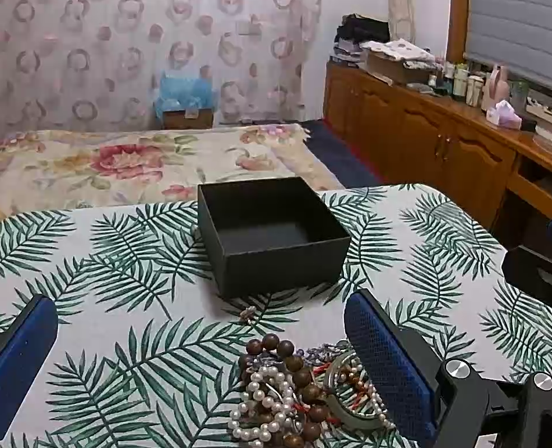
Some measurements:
The spot at (46, 430) nearer to the lens than the spot at (261, 127)? Write 1 for yes and 0 for no.
1
The spot at (256, 396) closer than 500 millimeters to the lens? Write 1 for yes and 0 for no.
1
In this picture, how far from the camera is the spot at (308, 376)? Roughly is fine.
250 millimeters
Between the spot at (308, 376) and the spot at (115, 215), how far is it? Roughly is fine.
308 millimeters
Ranking the spot at (131, 291) and the spot at (115, 215) by distance from the camera, which comes out farther?
the spot at (115, 215)
What distance is the spot at (327, 325) from the camera at? Roughly is fine.
323 millimeters
